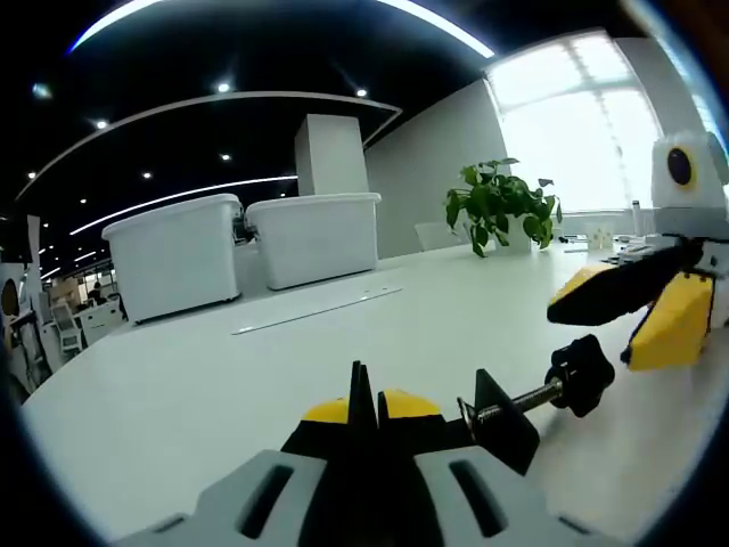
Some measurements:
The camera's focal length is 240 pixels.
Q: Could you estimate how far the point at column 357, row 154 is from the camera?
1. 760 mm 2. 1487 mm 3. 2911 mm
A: 3
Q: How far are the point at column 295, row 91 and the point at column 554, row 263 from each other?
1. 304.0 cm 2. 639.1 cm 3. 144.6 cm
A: 1
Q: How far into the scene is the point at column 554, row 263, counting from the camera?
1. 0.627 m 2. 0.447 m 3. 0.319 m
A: 2
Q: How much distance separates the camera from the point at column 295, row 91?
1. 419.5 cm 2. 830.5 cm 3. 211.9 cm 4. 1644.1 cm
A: 3
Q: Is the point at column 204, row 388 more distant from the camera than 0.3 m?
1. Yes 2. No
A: 2
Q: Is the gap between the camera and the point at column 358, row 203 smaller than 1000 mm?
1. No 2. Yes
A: 2
